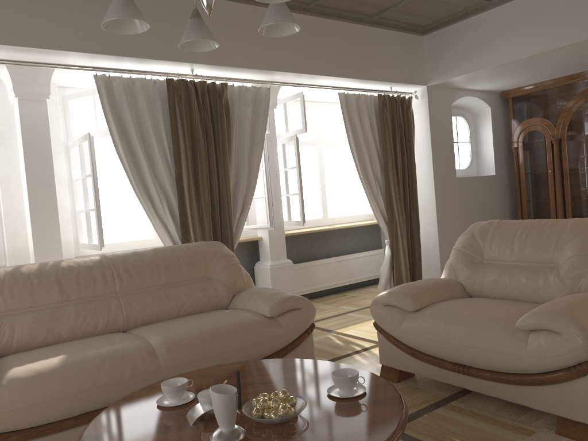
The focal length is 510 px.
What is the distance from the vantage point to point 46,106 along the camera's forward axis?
3929 mm

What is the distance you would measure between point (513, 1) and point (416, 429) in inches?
165

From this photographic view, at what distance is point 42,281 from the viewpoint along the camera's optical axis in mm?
2909

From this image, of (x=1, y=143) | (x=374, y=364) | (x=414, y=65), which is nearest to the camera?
(x=374, y=364)

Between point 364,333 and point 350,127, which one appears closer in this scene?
point 364,333

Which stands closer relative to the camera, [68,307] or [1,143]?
[68,307]

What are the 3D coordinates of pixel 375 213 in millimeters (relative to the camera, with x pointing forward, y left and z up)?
(5523, -887, 72)

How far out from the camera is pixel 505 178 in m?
6.63

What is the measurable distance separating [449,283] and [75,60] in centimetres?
307

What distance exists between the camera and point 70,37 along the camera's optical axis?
3536mm

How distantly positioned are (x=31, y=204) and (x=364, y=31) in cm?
352

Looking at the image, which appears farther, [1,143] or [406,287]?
[1,143]

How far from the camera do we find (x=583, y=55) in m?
4.93

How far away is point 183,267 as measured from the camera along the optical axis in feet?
11.1

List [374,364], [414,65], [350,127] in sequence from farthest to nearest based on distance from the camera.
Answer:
[414,65]
[350,127]
[374,364]

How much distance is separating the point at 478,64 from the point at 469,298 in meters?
3.11

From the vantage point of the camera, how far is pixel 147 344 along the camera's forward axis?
2.67m

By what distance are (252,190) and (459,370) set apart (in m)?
2.52

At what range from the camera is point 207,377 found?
225 cm

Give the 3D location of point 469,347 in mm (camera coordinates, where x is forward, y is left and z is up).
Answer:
(2556, -880, -636)

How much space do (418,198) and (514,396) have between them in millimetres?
3739

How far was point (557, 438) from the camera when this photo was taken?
2229mm

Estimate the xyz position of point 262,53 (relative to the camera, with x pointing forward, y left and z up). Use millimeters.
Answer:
(4458, 279, 1460)
